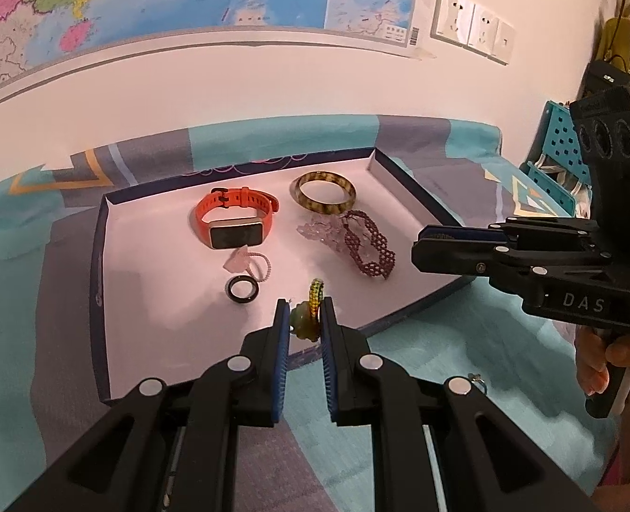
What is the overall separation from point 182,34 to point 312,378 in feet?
1.062

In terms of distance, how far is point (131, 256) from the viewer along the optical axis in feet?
0.666

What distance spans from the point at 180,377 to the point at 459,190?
0.371 meters

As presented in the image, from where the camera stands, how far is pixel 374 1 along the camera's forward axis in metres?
0.249

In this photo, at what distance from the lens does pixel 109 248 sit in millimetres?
195

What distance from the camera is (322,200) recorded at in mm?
283

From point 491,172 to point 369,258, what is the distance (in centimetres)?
33.5

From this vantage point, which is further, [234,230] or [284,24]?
[284,24]

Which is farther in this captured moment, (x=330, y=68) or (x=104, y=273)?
(x=330, y=68)

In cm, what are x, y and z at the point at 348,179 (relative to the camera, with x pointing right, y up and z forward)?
(3.8, 8.5, 31.4)

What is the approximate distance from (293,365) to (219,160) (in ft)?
0.797

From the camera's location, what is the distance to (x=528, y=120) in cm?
57.2

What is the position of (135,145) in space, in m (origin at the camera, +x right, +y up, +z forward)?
(-0.193, 0.116, 0.250)

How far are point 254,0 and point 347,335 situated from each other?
0.315m

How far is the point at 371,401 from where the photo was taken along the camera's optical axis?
0.235 ft

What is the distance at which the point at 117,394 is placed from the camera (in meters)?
0.121

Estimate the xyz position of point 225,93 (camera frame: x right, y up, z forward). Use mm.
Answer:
(-98, 178, 272)

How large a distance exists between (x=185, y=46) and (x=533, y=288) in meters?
0.337

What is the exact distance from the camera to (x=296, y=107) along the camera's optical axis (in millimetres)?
322

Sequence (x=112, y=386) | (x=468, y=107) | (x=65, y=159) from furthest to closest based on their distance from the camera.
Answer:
(x=468, y=107), (x=65, y=159), (x=112, y=386)

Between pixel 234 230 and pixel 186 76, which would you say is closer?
pixel 234 230

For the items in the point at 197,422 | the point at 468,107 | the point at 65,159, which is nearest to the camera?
the point at 197,422

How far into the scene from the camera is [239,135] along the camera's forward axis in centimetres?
29.8
